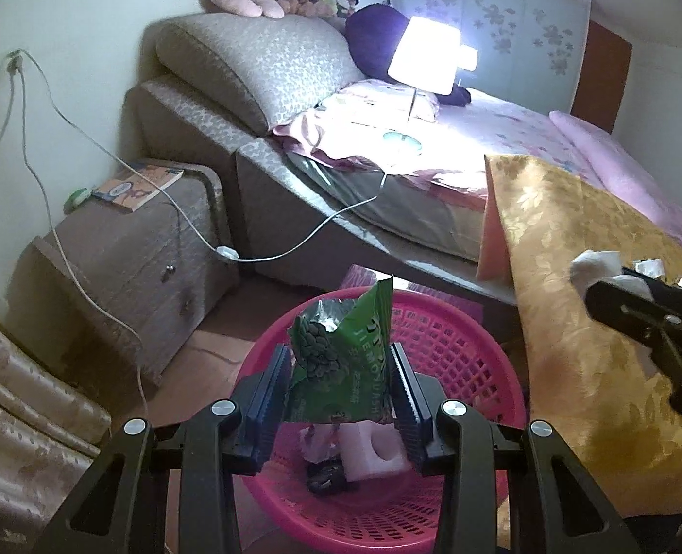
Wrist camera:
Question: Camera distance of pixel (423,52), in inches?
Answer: Around 20.9 in.

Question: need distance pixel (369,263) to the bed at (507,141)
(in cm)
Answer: Estimated: 73.0 cm.

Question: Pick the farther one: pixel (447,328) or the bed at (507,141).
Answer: It would be the bed at (507,141).

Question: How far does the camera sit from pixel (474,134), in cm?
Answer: Maybe 89.1 cm.

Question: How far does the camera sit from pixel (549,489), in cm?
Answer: Pixel (549,489) sits about 4.2 cm away.

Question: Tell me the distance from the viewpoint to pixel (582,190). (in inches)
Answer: 13.0 in, roughly.

